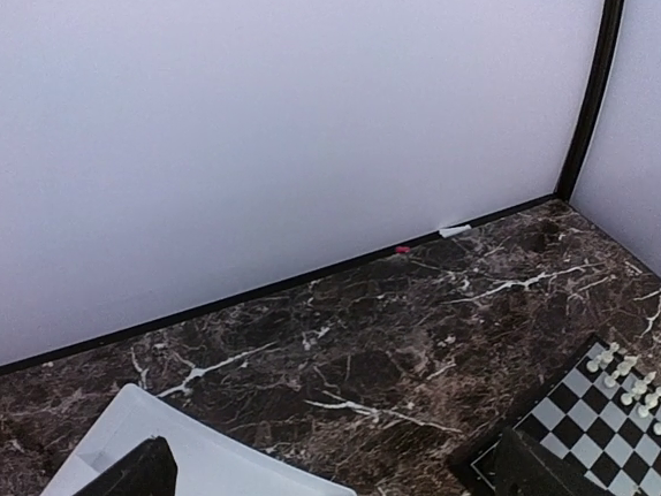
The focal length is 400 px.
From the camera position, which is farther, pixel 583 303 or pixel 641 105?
pixel 641 105

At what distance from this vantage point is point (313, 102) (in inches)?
17.21

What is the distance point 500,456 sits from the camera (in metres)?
0.089

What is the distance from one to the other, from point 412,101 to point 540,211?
38.4 centimetres

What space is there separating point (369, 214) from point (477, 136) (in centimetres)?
21.9

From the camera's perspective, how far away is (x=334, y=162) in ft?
1.635

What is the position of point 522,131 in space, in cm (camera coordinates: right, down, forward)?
(34.0, -20.7, 62.6)

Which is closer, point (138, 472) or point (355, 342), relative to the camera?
point (138, 472)

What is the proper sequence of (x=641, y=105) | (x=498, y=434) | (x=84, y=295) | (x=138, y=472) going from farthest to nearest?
1. (x=641, y=105)
2. (x=84, y=295)
3. (x=498, y=434)
4. (x=138, y=472)

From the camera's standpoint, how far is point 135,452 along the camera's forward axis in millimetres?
78

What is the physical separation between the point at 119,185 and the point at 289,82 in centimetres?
21.9

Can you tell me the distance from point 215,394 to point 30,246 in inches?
10.91

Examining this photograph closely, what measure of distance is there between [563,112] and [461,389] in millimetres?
577

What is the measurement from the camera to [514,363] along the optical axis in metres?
0.436

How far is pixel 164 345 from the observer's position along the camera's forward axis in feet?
1.490

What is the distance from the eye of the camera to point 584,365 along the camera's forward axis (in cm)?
40.6

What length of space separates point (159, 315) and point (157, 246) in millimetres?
115

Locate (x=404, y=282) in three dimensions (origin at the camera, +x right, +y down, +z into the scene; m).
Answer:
(0.104, 0.048, 0.546)

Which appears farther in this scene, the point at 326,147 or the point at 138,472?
the point at 326,147

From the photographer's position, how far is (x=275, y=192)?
19.10 inches

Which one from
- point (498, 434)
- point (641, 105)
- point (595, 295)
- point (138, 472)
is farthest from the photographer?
point (641, 105)

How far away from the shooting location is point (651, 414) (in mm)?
338

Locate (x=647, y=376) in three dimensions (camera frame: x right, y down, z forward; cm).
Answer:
(38.7, 15.5, 35.5)
